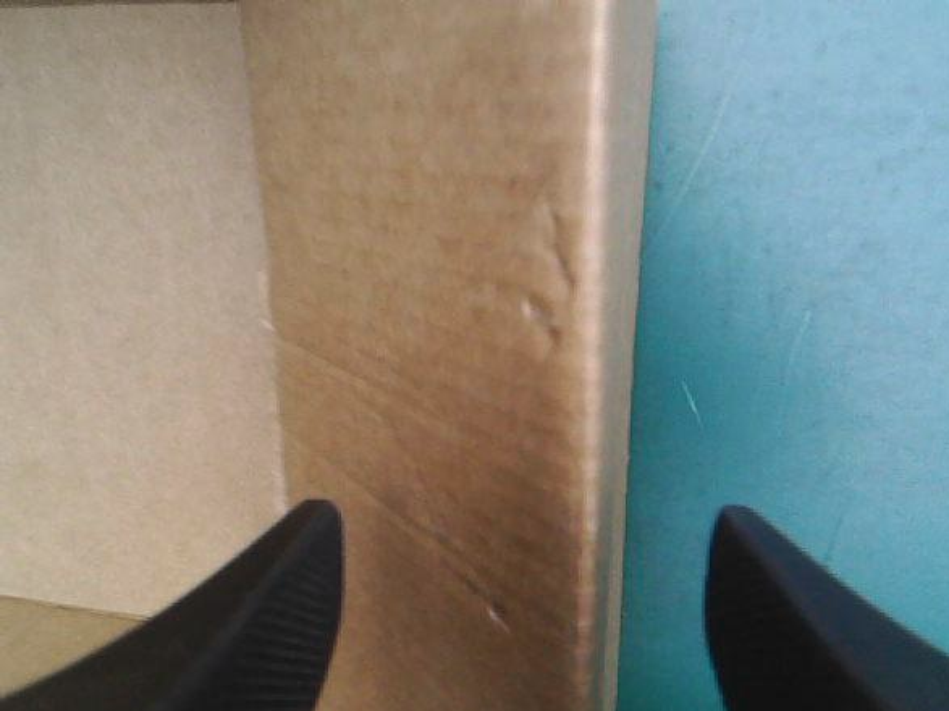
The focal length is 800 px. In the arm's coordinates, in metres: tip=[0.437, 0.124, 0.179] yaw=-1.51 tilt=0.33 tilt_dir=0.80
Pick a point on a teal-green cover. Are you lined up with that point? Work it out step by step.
Teal-green cover: at (835, 340)
Spot straight below the gripper: (598, 434)
Offset right in the picture ~ 0.057 m
Offset up in the picture ~ 0.028 m
Picture right, in the arm's axes = (cos(yaw), sin(yaw)) = (cos(-1.51), sin(-1.51)) = (0.061, -0.998)
Picture up, in the arm's axes = (-sin(yaw), cos(yaw)) = (0.998, 0.061)
Move = offset right * picture right + offset up * picture up = 0.057 * (0.061, -0.998) + 0.028 * (0.998, 0.061) = (0.031, -0.055) m
Target = tip + move = (0.437, 0.124) + (0.031, -0.055) = (0.468, 0.069) m
Length of the move = sqrt(0.031**2 + (-0.055)**2) = 0.063 m
Lined up (within 0.02 m)? 0.063 >= 0.02, so no
